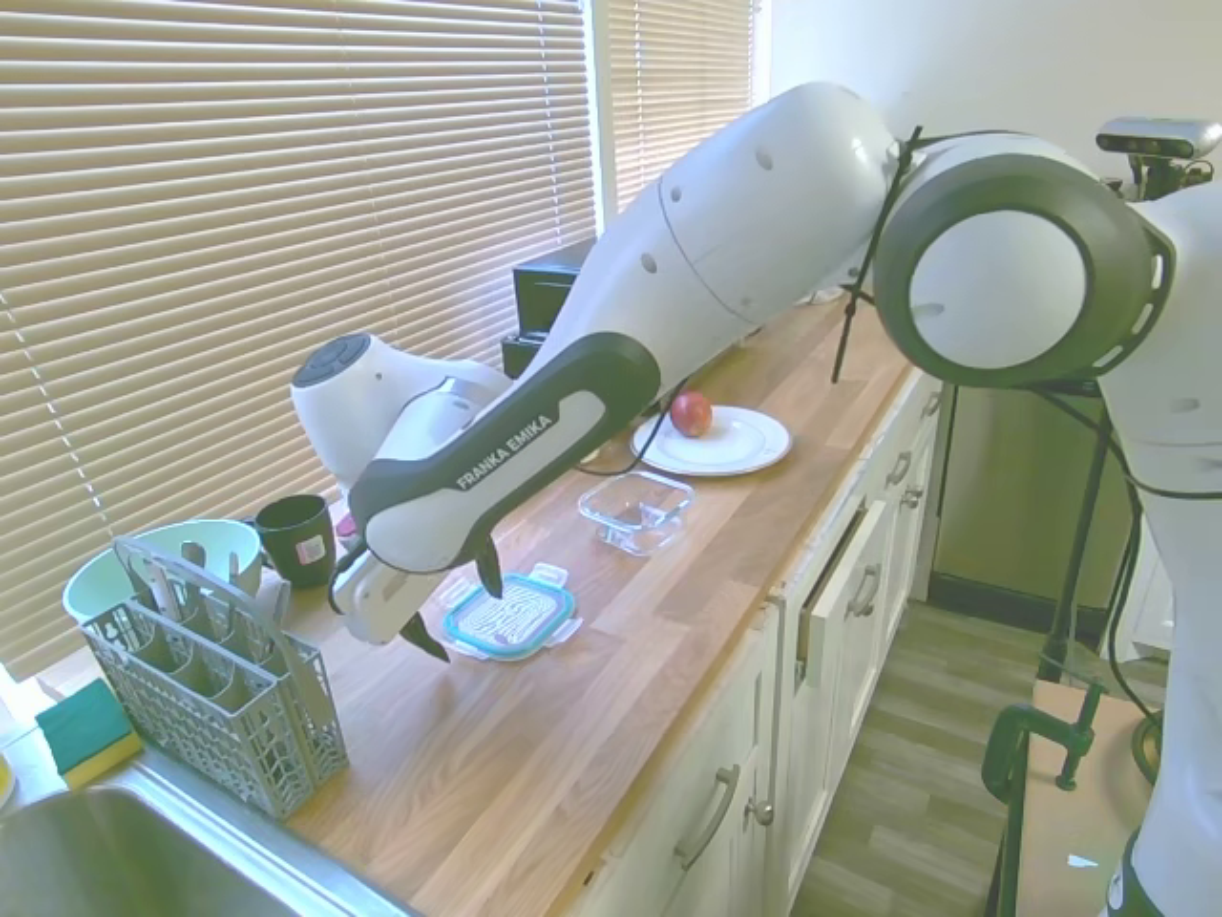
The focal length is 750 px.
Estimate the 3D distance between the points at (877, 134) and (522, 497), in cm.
29.1
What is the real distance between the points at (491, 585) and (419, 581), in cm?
12.1
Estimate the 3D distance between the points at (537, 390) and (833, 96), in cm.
22.1
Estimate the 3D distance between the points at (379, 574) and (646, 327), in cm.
36.0
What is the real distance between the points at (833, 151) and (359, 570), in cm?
49.6
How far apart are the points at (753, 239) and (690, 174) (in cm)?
5.4
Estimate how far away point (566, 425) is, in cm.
45.1
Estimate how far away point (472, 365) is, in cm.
59.2
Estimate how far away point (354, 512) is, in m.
0.52
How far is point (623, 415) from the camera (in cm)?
44.6
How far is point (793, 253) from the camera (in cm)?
40.1
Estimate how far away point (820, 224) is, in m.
0.39
